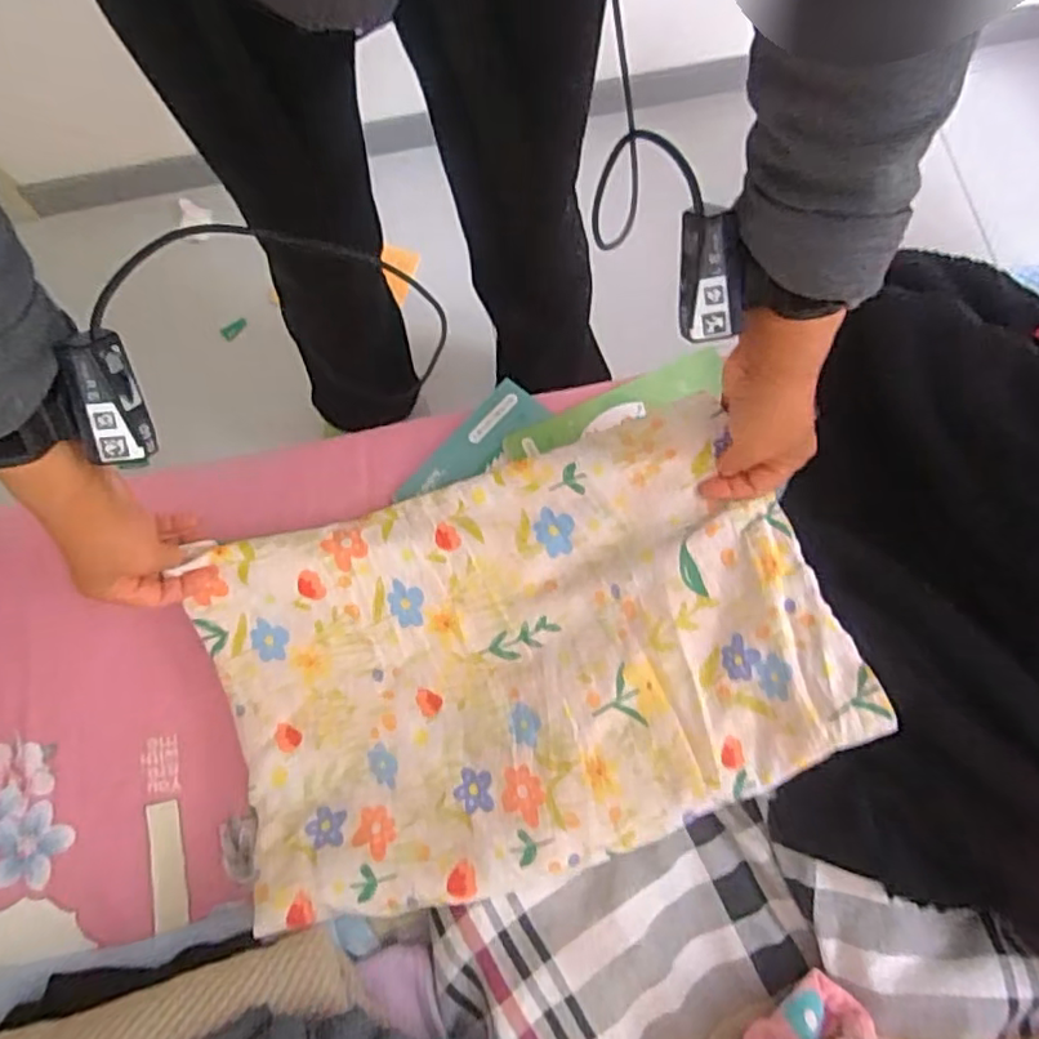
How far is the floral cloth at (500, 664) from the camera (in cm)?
48.4
